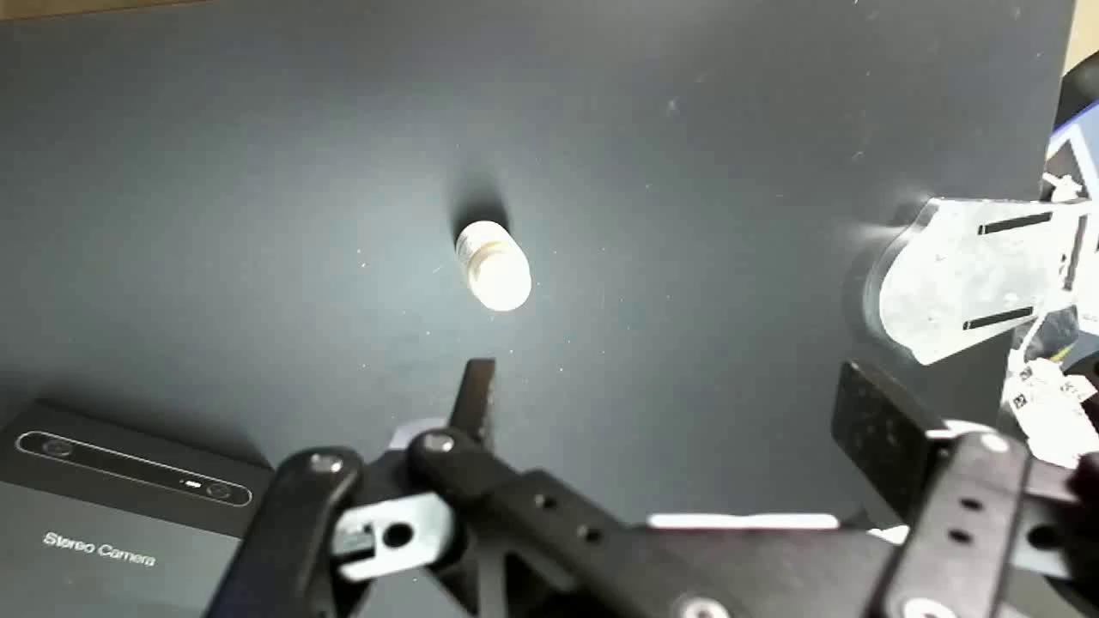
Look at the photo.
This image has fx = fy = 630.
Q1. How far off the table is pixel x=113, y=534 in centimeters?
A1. Roughly 9.1 centimetres.

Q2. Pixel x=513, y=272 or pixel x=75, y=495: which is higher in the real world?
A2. Pixel x=513, y=272.

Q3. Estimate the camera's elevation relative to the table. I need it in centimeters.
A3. Roughly 54.4 centimetres.

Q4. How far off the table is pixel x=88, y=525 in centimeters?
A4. Roughly 9.0 centimetres.

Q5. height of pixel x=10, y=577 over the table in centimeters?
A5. Roughly 8.5 centimetres.

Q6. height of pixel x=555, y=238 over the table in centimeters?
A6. Roughly 0.0 centimetres.

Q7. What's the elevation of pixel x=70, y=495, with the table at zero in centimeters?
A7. Roughly 8.8 centimetres.

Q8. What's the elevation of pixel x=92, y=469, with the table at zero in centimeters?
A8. Roughly 5.9 centimetres.

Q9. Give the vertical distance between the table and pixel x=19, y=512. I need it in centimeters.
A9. Roughly 9.1 centimetres.

